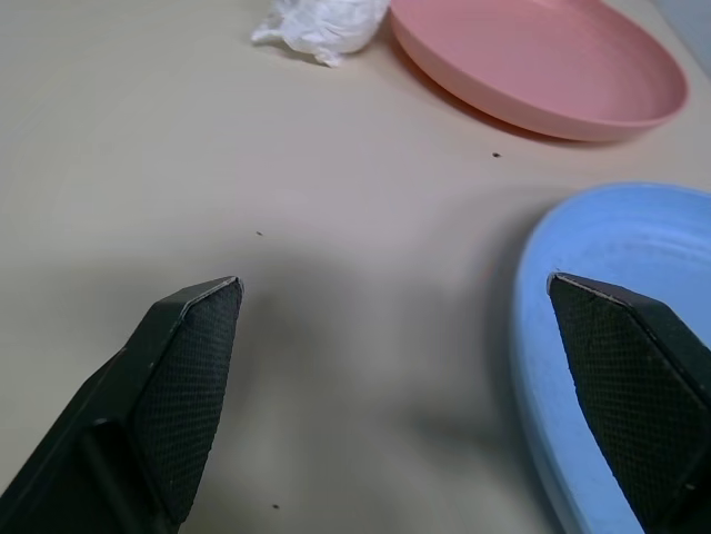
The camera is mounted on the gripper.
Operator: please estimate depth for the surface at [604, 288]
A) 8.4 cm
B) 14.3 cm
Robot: A) 8.4 cm
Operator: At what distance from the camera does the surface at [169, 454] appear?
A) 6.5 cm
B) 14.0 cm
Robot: A) 6.5 cm
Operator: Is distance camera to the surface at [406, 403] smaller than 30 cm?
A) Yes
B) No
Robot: A) Yes
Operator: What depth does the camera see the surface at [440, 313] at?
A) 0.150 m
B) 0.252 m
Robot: A) 0.150 m
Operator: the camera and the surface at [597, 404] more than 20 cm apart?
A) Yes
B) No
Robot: B) No
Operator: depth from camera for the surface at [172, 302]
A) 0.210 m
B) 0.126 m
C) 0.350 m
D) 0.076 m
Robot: D) 0.076 m
